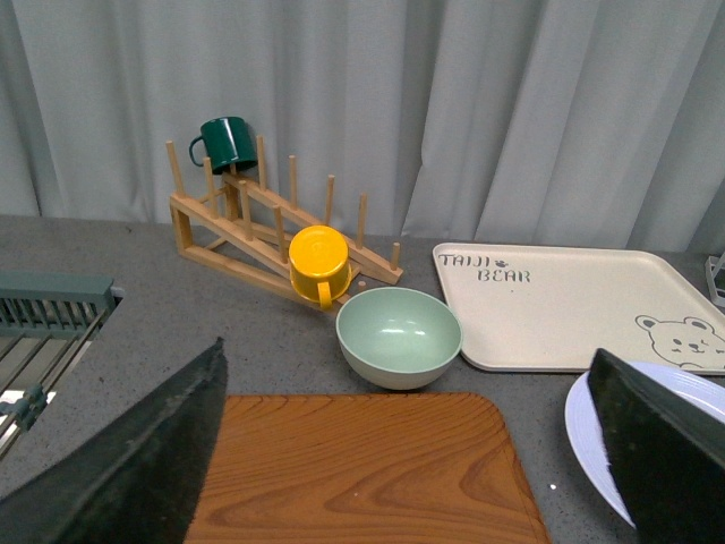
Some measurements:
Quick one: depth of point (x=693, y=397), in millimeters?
approximately 470 mm

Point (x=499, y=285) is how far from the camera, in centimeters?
approximately 67.3 cm

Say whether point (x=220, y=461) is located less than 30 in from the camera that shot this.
yes

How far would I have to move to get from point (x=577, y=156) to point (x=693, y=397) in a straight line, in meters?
approximately 0.388 m

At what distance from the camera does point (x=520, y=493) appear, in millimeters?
approximately 384 mm

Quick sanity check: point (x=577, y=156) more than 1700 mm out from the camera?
no

